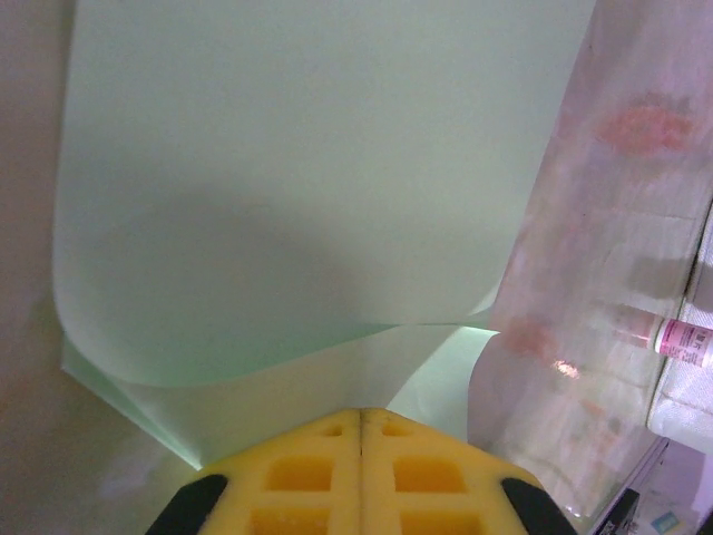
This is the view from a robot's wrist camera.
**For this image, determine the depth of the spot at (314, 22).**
6.3 centimetres

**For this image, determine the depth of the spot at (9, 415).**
4.9 centimetres

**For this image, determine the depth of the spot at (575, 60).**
12.4 centimetres

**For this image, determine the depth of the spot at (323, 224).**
7.4 centimetres

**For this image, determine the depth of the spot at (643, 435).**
41.3 centimetres

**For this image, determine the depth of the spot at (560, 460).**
22.3 centimetres

